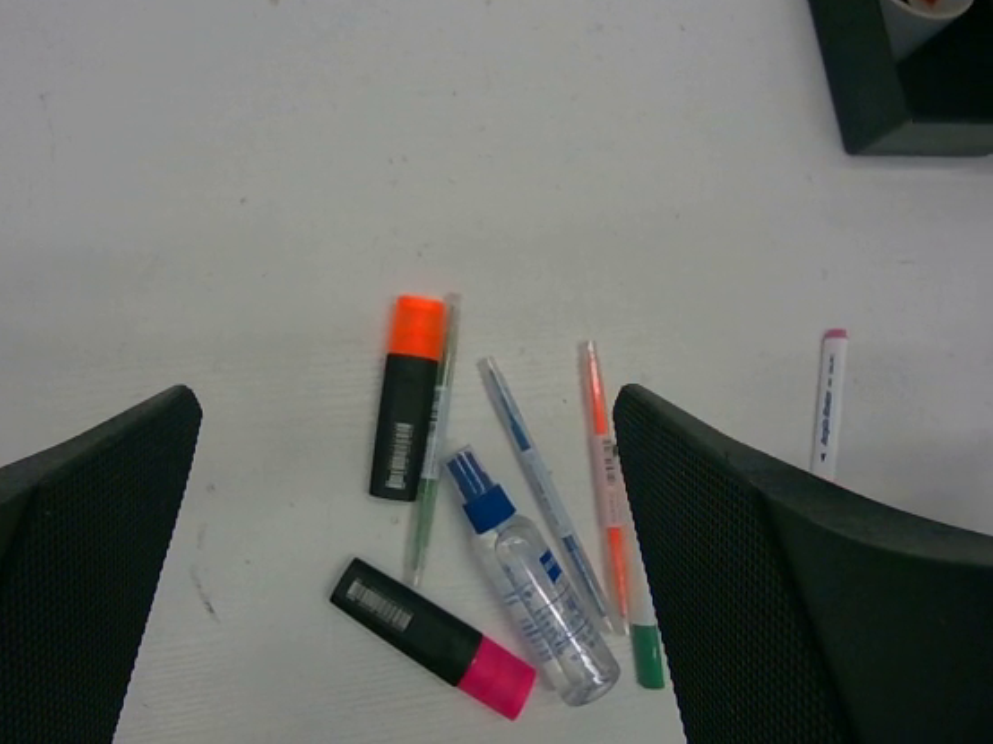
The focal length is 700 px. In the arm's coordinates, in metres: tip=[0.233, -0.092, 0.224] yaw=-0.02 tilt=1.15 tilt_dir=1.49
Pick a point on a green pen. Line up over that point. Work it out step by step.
Green pen: pixel (427, 497)
Where the gripper would land: (353, 493)
Error right in the picture ~ 0.037 m
Error up in the picture ~ -0.001 m
Picture right, in the arm's axes = (cos(yaw), sin(yaw)) = (cos(-0.02), sin(-0.02)) = (1.000, -0.020)
Picture up, in the arm's axes = (-sin(yaw), cos(yaw)) = (0.020, 1.000)
Move = error right * picture right + error up * picture up = 0.037 * (1.000, -0.020) + (-0.001) * (0.020, 1.000) = (0.037, -0.002) m
Goal = tip + move = (0.233, -0.092) + (0.037, -0.002) = (0.270, -0.094) m
Length of the move = sqrt(0.037**2 + (-0.002)**2) = 0.037 m
Lined up before moving (within 0.02 m)? 0.037 >= 0.02, so no
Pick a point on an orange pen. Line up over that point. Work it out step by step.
Orange pen: pixel (606, 470)
Where the gripper would land: (353, 493)
Error right in the picture ~ 0.132 m
Error up in the picture ~ 0.014 m
Picture right, in the arm's axes = (cos(yaw), sin(yaw)) = (cos(-0.02), sin(-0.02)) = (1.000, -0.020)
Picture up, in the arm's axes = (-sin(yaw), cos(yaw)) = (0.020, 1.000)
Move = error right * picture right + error up * picture up = 0.132 * (1.000, -0.020) + 0.014 * (0.020, 1.000) = (0.132, 0.011) m
Goal = tip + move = (0.233, -0.092) + (0.132, 0.011) = (0.365, -0.081) m
Length of the move = sqrt(0.132**2 + 0.011**2) = 0.132 m
Lined up before moving (within 0.02 m)? 0.132 >= 0.02, so no
